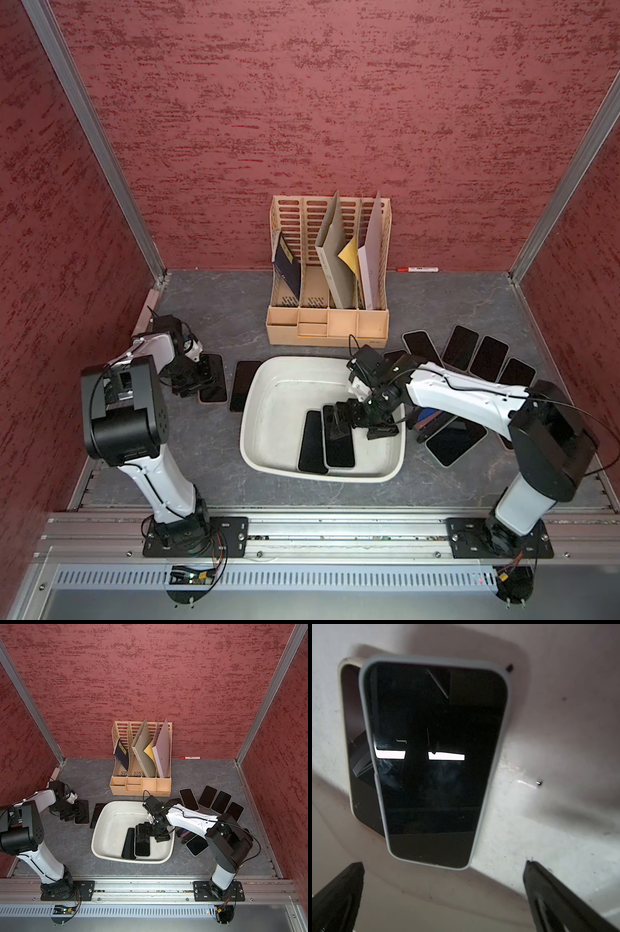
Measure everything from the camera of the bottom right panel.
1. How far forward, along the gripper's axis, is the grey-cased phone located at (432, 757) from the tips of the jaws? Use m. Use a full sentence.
Along the tool axis, the grey-cased phone located at (432, 757) sits beyond the tool tip by 0.034 m.
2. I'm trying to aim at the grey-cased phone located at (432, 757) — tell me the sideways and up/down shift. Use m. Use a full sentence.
The horizontal and vertical correction to target the grey-cased phone located at (432, 757) is 0.006 m to the left and 0.051 m up.
